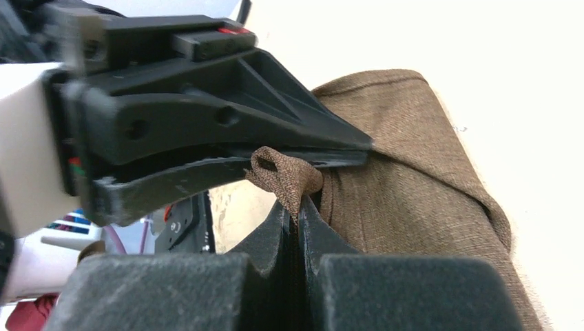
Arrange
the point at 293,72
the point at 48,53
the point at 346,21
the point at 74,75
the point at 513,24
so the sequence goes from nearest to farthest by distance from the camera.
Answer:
1. the point at 74,75
2. the point at 48,53
3. the point at 513,24
4. the point at 346,21
5. the point at 293,72

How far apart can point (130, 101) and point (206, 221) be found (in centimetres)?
27.2

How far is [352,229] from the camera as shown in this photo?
0.523 ft

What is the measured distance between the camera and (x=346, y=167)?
17.5cm

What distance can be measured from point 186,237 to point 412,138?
0.971ft

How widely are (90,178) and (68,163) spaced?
0.040 ft

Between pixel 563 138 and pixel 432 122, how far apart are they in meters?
0.054

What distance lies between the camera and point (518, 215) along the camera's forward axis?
128mm

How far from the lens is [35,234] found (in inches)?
22.39

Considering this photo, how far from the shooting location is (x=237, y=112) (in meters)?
0.117

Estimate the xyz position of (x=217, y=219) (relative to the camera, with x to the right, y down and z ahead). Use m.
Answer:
(-0.088, 0.053, 0.326)

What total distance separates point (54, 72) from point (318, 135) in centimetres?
9.9

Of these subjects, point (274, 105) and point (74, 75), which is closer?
point (74, 75)

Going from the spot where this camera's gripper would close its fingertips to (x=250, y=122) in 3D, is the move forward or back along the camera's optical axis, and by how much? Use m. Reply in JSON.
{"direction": "back", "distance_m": 0.028}

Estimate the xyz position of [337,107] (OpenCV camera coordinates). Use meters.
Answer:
(0.026, -0.041, 0.194)

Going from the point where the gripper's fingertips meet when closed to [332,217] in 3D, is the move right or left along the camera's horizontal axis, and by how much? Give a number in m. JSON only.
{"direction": "right", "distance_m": 0.021}

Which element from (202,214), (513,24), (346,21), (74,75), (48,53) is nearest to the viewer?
(74,75)

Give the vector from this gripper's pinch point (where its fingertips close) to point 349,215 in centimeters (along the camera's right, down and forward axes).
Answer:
(3.0, 0.9, 1.4)

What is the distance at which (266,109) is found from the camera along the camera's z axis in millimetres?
144

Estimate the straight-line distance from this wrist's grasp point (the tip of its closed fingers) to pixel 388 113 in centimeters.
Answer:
7.5

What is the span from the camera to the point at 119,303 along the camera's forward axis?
0.031 meters

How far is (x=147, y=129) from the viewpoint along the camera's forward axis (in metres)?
0.097

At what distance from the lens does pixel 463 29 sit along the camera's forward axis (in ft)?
0.573

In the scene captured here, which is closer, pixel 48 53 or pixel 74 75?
pixel 74 75

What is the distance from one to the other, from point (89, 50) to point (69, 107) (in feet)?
0.061

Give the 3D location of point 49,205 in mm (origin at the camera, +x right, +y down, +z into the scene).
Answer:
(-92, 13, 109)
